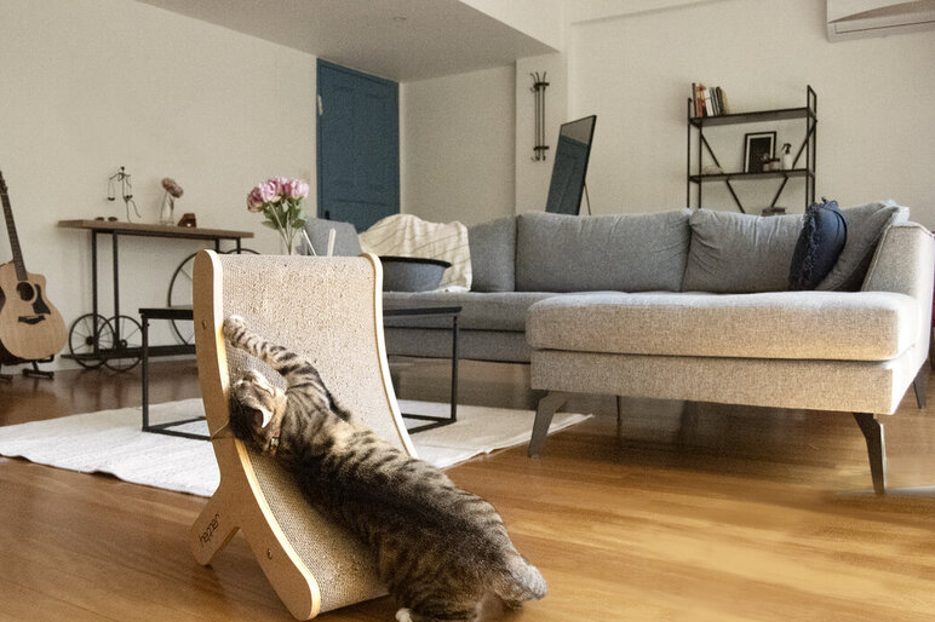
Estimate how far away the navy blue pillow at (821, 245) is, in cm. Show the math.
Edges: (833, 200), (807, 290)
Physical span: about 33.2 cm
Span in the image = sqrt((833 - 807)^2 + (290 - 200)^2) = 94 px
Focal length: about 870 px
Distance from the camera = focal length * physical span / span in the image = 870 * 33.2 / 94 = 307.3 cm
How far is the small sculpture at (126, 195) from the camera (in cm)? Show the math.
Edges: (119, 166), (132, 221)
Physical span: about 34.9 cm
Span in the image = sqrt((132 - 119)^2 + (221 - 166)^2) = 57 px
Distance from the camera = focal length * physical span / span in the image = 870 * 34.9 / 57 = 532.7 cm
